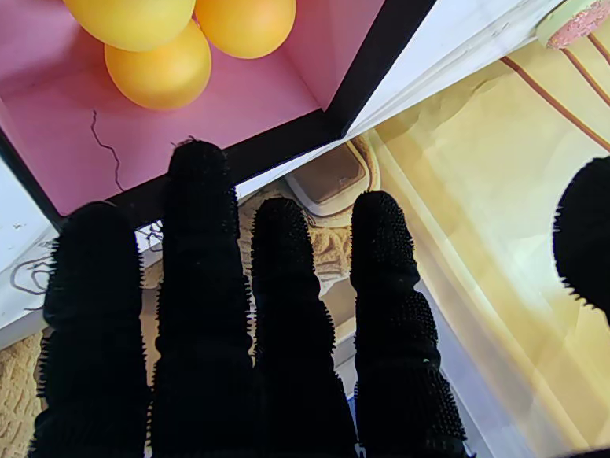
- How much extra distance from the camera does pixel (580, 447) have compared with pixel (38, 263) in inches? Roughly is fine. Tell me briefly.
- Pixel (580, 447) is farther by 6in.
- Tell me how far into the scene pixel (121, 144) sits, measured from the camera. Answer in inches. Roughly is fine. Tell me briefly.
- Its depth is about 7in.
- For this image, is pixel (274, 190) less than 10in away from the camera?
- nope
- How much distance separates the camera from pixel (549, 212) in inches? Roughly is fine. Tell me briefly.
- Its depth is about 22in.
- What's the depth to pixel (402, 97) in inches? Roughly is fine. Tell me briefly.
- Roughly 19in from the viewpoint.
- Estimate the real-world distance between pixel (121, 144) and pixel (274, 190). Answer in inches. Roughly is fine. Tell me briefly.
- Around 16in.
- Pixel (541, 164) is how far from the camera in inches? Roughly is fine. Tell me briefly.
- Around 23in.
